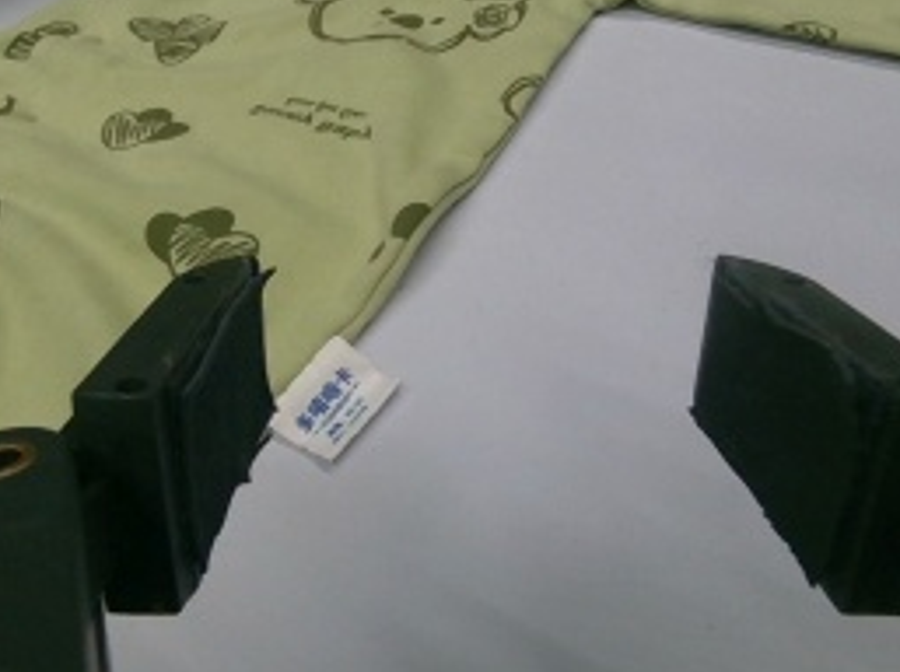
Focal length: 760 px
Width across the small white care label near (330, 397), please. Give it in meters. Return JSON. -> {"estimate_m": 0.025}
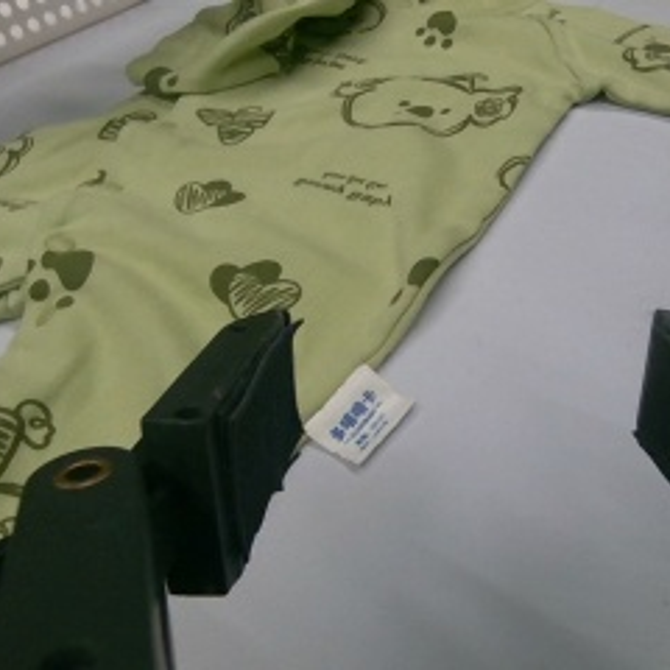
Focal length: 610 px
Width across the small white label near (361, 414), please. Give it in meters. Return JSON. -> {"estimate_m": 0.025}
